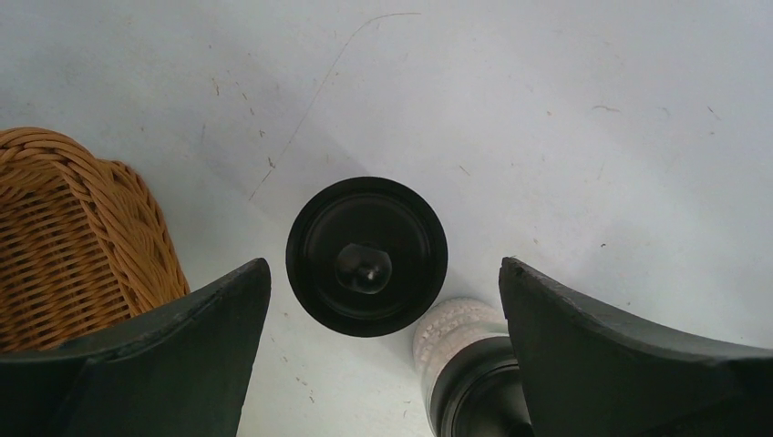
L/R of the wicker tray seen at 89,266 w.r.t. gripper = Left
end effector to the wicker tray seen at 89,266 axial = 2.1in
